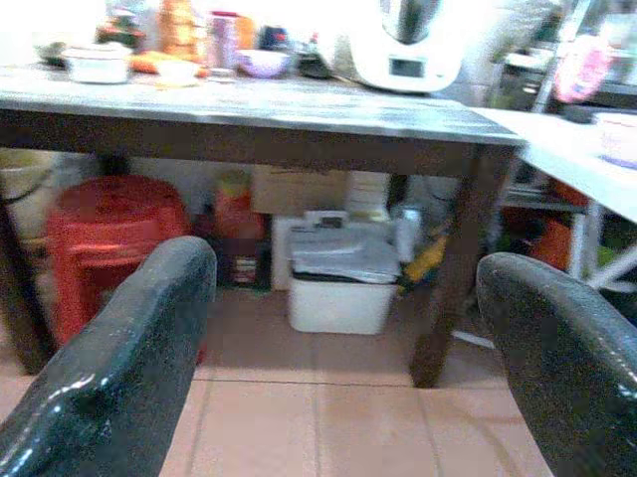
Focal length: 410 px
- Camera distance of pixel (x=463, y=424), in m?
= 0.987
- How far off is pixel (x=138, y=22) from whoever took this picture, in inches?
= 43.2
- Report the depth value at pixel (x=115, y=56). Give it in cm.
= 80.9
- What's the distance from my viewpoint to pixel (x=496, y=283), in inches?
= 3.7
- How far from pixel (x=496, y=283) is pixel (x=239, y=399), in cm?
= 101.0
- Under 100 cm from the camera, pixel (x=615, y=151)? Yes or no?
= yes
